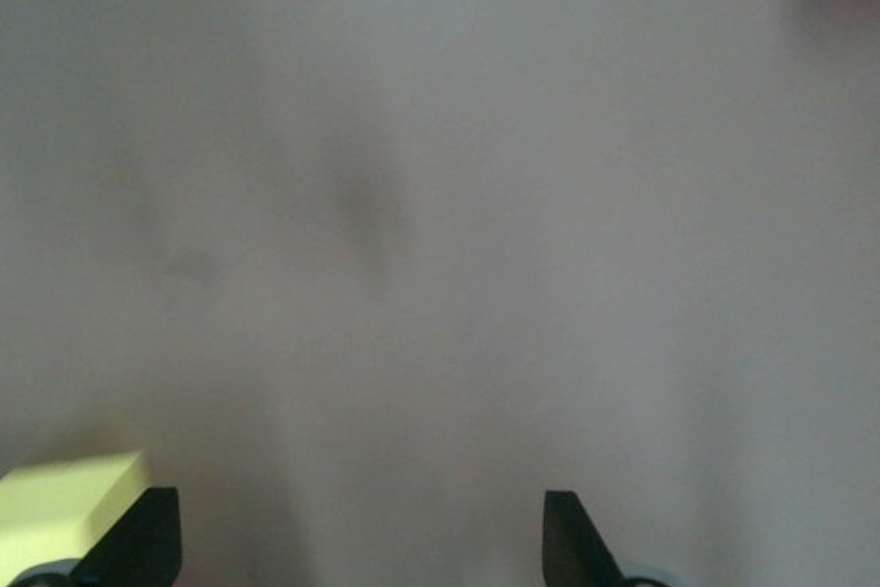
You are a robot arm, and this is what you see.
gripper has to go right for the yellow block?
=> no
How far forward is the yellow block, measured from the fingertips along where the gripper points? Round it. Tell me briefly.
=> Approximately 8 cm.
